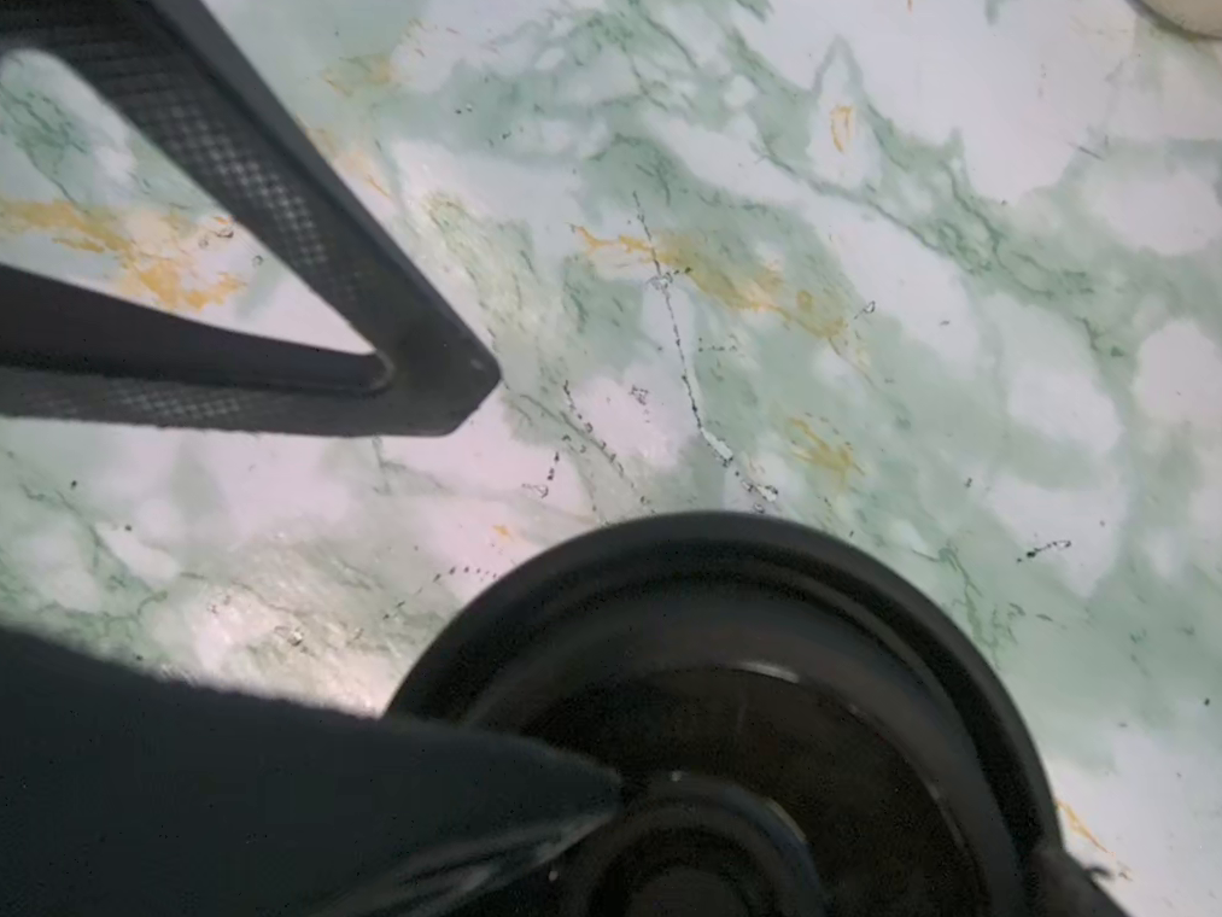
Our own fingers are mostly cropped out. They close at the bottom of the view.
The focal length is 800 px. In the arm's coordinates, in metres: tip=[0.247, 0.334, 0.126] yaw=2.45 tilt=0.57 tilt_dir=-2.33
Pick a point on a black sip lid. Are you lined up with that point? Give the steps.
Black sip lid: pixel (737, 687)
Spot straight below the gripper: (698, 894)
Gap right in the picture ≈ 0.004 m
Gap up in the picture ≈ 0.024 m
Picture right, in the arm's axes = (cos(yaw), sin(yaw)) = (cos(2.45), sin(2.45)) = (-0.770, 0.638)
Picture up, in the arm's axes = (-sin(yaw), cos(yaw)) = (-0.638, -0.770)
Move = gap right · picture right + gap up · picture up = 0.004 · (-0.770, 0.638) + 0.024 · (-0.638, -0.770) = (-0.018, -0.016) m
New position = tip + move = (0.247, 0.334) + (-0.018, -0.016) = (0.229, 0.318) m
Length of the move = √((-0.018)² + (-0.016)²) = 0.024 m
Lined up (within 0.02 m)? 0.024 ≥ 0.02, so no
